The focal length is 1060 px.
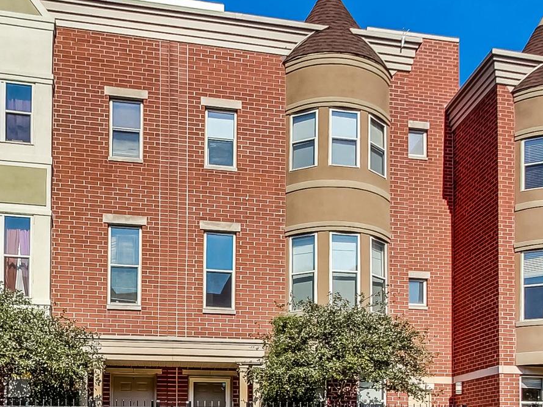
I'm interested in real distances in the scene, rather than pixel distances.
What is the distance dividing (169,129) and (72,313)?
193 inches

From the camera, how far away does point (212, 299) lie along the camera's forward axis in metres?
25.0

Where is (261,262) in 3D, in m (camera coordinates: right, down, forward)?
(-0.23, 1.40, 25.31)

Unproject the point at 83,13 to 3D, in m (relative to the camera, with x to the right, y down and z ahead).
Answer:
(-4.41, -4.46, 25.23)

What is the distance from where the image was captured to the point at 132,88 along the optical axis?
83.0 ft

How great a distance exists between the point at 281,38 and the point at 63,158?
609 cm

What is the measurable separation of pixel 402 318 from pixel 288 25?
311 inches

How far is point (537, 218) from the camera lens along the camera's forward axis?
25245mm

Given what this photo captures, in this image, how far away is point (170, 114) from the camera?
2544 centimetres

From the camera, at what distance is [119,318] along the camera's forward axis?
24.3 metres

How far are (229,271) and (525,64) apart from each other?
355 inches

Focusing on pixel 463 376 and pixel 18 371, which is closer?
pixel 18 371

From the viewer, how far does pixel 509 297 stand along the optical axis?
2509cm

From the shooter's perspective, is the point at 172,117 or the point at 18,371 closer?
the point at 18,371

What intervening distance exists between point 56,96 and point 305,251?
680 centimetres

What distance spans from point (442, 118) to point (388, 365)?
28.5ft

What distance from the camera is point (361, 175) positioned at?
25369mm

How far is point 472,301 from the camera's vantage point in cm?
2654

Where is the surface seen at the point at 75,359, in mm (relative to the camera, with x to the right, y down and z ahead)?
(-3911, 3113, 21409)

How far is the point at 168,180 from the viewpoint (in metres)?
25.2

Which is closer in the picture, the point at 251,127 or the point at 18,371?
the point at 18,371
